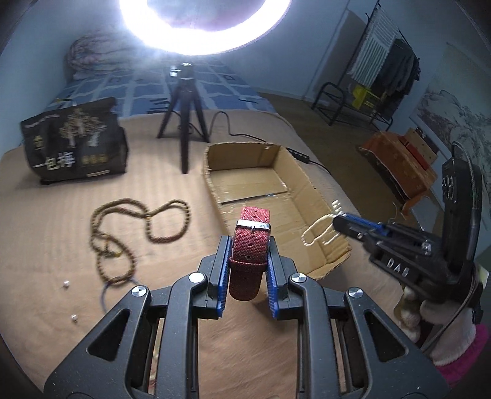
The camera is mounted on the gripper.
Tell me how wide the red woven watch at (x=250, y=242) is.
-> 1.9 cm
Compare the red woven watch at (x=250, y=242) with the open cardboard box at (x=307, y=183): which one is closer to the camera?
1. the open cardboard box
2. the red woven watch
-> 2. the red woven watch
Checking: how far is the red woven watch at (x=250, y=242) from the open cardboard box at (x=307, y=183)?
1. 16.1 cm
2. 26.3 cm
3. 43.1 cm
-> 2. 26.3 cm
